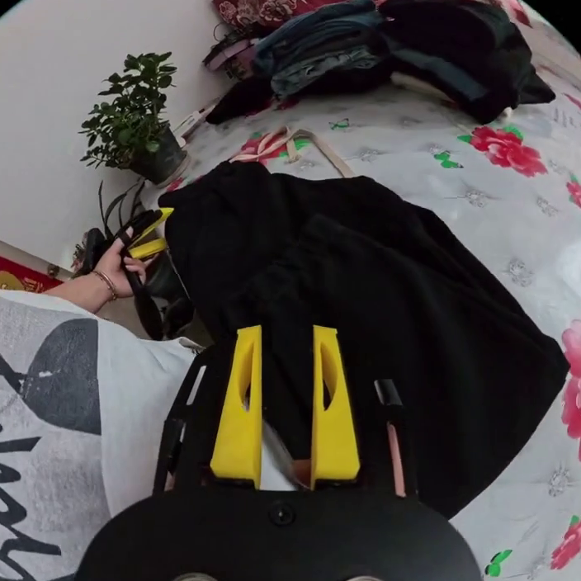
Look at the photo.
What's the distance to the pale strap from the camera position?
That's 15.9 in.
